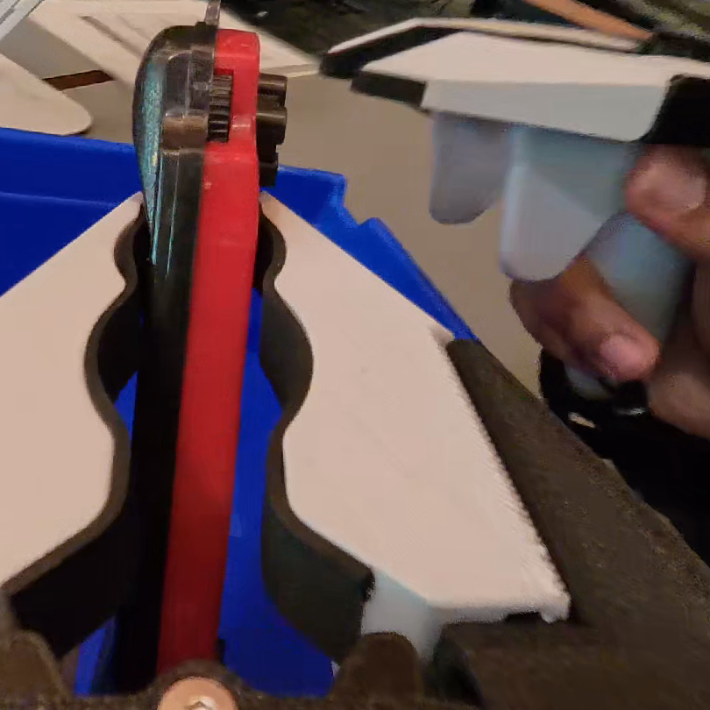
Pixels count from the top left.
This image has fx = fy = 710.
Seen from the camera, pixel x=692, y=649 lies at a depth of 7.2 centimeters.
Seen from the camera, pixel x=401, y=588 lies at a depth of 7.0 centimeters.
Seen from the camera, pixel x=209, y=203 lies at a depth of 10.9 centimeters.
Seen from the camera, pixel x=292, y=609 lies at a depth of 8.0 centimeters.
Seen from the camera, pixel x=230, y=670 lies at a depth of 24.1 centimeters.
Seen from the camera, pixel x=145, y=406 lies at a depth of 11.4 centimeters.
